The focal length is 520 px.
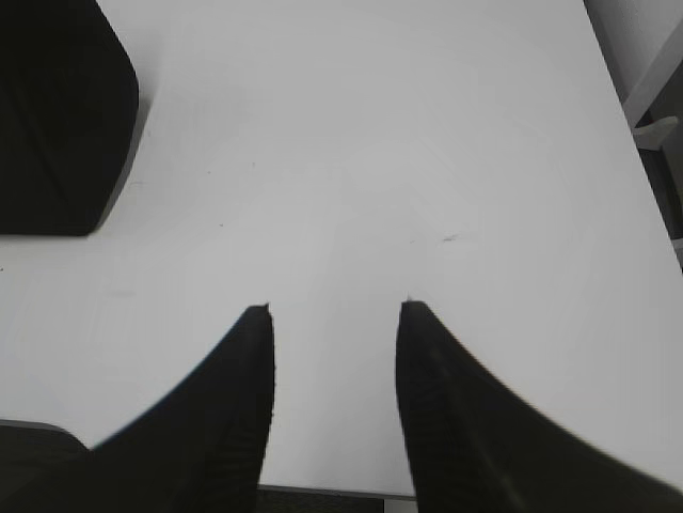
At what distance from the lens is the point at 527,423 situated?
74 millimetres

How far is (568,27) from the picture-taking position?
1.713 ft

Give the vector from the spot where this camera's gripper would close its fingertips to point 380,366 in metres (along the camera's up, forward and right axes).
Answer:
(-0.063, 0.239, 0.026)

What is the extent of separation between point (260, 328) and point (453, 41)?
475 millimetres

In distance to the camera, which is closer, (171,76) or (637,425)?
(637,425)

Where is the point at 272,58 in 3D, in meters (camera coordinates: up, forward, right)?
(0.168, 0.495, -0.067)

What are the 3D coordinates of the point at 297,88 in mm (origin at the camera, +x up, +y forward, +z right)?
(136, 478, -43)

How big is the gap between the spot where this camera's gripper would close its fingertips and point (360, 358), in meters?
0.25

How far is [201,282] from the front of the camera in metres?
0.39

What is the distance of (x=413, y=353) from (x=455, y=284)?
0.30m

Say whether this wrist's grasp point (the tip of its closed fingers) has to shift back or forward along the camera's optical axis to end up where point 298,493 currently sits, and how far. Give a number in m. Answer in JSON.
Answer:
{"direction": "forward", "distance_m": 0.201}

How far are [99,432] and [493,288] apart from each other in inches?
11.23

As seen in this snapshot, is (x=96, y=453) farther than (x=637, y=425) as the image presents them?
No

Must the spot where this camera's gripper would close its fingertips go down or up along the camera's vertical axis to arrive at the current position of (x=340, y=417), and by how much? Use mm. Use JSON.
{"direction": "down", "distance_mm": 92}

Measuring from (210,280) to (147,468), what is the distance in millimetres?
335

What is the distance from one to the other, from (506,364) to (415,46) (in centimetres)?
31.0

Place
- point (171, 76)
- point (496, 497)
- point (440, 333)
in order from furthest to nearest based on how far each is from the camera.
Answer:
1. point (171, 76)
2. point (440, 333)
3. point (496, 497)

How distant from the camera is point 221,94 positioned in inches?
18.60

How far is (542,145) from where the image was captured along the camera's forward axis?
1.479 ft

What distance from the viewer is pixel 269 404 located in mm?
110

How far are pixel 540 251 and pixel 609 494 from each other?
0.37 m

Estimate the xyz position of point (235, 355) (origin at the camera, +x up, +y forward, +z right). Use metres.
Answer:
(-0.021, 0.093, -0.019)

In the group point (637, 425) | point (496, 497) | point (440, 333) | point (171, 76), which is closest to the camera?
point (496, 497)

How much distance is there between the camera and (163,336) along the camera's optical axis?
36.9 centimetres

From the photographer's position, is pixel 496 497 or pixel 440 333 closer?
pixel 496 497

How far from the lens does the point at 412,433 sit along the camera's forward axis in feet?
0.34

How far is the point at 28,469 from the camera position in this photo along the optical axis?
1.065ft
